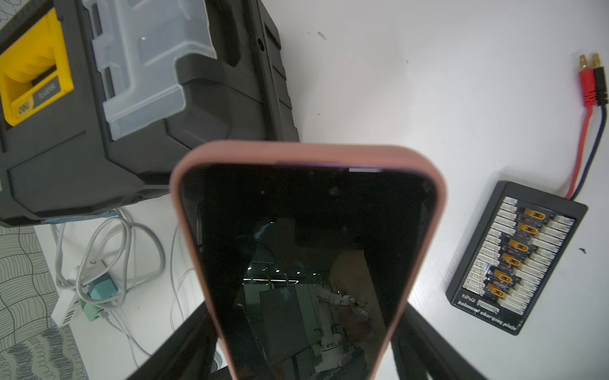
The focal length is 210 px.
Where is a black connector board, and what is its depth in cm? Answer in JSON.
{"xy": [529, 220], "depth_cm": 21.8}
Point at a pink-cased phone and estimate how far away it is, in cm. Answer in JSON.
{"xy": [398, 159], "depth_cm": 5.4}
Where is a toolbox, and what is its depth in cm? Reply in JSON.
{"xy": [130, 81], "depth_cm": 15.8}
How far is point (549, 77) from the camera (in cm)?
22.1
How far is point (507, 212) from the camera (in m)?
0.22
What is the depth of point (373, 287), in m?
0.09
